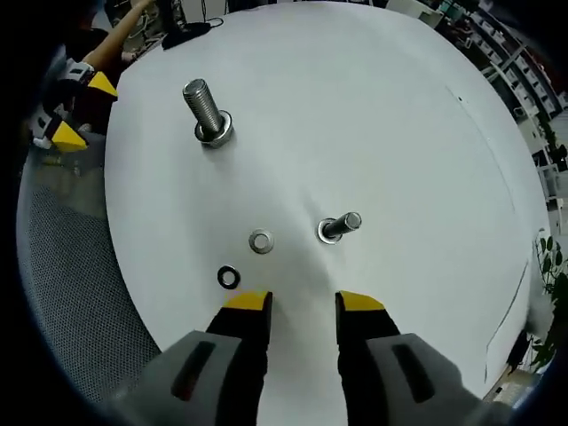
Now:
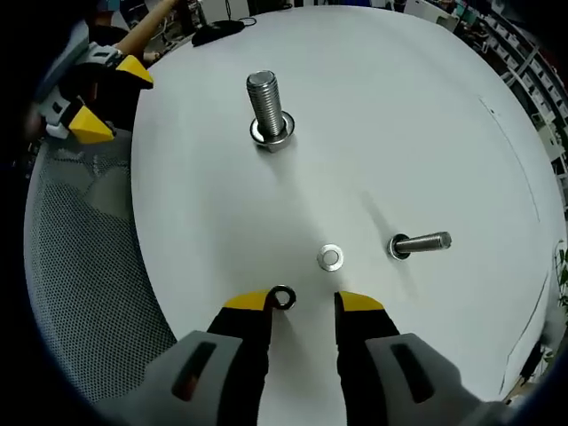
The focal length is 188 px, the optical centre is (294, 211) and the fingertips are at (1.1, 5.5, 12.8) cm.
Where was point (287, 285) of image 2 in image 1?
[231, 266]
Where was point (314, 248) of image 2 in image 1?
[247, 233]
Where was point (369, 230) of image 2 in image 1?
[300, 215]
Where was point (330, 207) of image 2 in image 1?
[262, 195]
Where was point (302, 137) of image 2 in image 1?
[242, 131]
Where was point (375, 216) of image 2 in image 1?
[307, 202]
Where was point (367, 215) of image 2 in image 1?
[300, 202]
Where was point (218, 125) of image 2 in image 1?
[174, 127]
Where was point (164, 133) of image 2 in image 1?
[132, 138]
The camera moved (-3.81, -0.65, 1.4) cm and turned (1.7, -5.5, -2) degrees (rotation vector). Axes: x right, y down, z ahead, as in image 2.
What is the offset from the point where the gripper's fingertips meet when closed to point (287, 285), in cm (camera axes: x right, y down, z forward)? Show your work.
Same point in image 1: (231, 266)
Lens distortion: too large to triangulate
Depth ≈ 12.8 cm
Right of the camera ≈ -0.6 cm
Down from the camera ≈ 5.4 cm
Offset = (right, down, depth) - fingertips = (-0.6, 5.4, 12.8) - (1.1, 5.5, 12.8) = (-1.7, -0.1, 0.0) cm
If I closed now, would that point be between the fingertips? yes
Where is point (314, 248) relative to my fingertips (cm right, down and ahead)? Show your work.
Same point in image 1: (247, 233)
Lens distortion: small
Corrected for the turn = (247, 233) rotated by (-1.7, 5.5, 2) degrees = (265, 237)
Shift in x = 265 - 314 = -49 px
Pixels from centre = 265 - 294 = -29 px
Depth = (focal length · move right - pixels from centre · move ahead) / shift = (188 · (-3.81) - (-29) · 1.4) / (-49) = (-716.28 - (-40.6)) / (-49) = -675.68 / (-49) = 13.8 cm
Right of the camera = (x - centre x) · depth / focal length = (314 - 294) · 13.8 / 188 = 1.5 cm
Down from the camera = (y - centre y) · depth / focal length = (248 - 211) · 13.8 / 188 = 2.7 cm
Offset = (right, down, depth) - fingertips = (1.5, 2.7, 13.8) - (1.1, 5.5, 12.8) = (0.4, -2.8, 1.0) cm
If I closed now, would that point be between the fingertips? no
